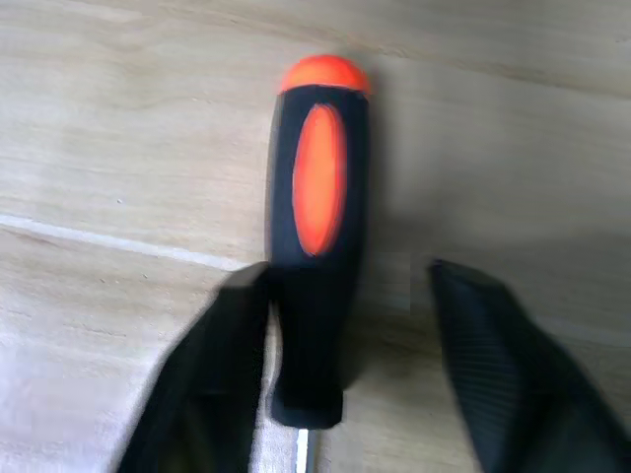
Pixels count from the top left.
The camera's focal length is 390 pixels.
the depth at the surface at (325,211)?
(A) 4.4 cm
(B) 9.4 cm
(B) 9.4 cm
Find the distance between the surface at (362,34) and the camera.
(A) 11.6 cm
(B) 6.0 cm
(A) 11.6 cm
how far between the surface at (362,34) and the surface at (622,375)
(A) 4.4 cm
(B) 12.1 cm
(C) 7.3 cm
(B) 12.1 cm
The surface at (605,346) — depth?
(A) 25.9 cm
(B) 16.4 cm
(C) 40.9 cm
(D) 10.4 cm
(D) 10.4 cm
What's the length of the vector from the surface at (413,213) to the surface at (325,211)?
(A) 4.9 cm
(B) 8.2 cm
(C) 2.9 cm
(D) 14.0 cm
(C) 2.9 cm
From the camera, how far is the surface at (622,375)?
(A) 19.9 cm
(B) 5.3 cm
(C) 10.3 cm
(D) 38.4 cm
(C) 10.3 cm
